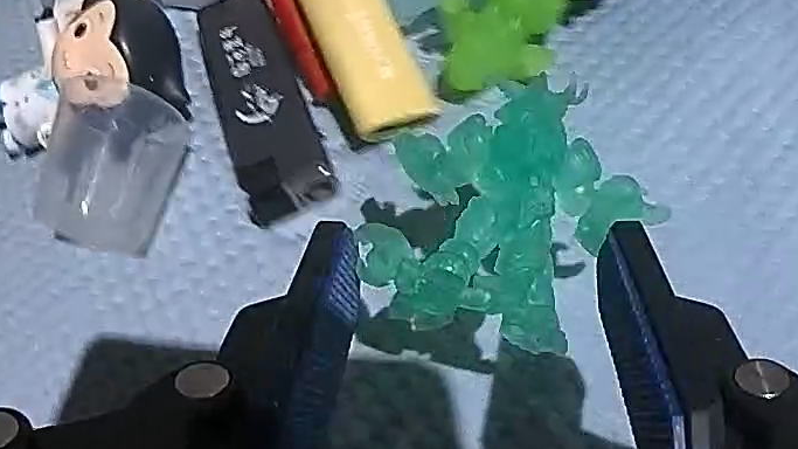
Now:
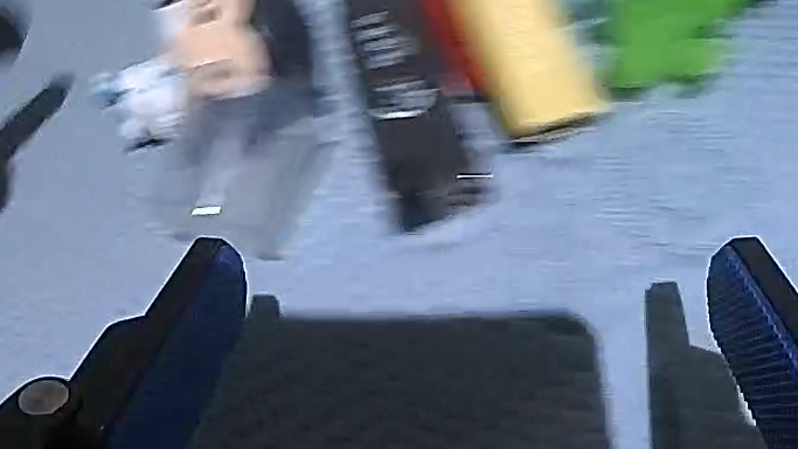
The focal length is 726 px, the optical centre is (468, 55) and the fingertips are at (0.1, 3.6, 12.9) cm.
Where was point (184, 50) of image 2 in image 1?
[58, 63]
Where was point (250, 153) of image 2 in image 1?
[120, 158]
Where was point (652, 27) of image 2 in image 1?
[484, 36]
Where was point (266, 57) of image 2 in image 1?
[133, 69]
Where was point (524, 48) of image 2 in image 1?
[365, 57]
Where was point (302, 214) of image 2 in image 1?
[166, 213]
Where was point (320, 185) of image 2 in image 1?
[182, 186]
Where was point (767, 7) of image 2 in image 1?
[596, 16]
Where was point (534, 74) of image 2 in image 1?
[374, 80]
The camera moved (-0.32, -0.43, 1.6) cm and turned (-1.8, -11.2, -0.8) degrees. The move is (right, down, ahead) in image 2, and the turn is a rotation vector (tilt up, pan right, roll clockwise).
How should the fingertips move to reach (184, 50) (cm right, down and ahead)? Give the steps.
Same point in image 1: (58, 63)
Lens distortion: too large to triangulate
Depth by eye ~ 18.5 cm
Right of the camera ~ -7.7 cm
Down from the camera ~ -0.1 cm
From the fingertips = (right, down, depth) - fingertips = (-7.7, -0.1, 18.5) - (0.1, 3.6, 12.9) = (-7.8, -3.7, 5.6) cm
Would closing now pinch that exact spot? no
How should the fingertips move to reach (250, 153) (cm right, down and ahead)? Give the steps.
Same point in image 1: (120, 158)
Lens distortion: too large to triangulate
Depth by eye ~ 18.8 cm
Right of the camera ~ -5.9 cm
Down from the camera ~ 2.6 cm
From the fingertips = (right, down, depth) - fingertips = (-5.9, 2.6, 18.8) - (0.1, 3.6, 12.9) = (-6.0, -1.0, 5.9) cm
Would closing now pinch that exact spot? no
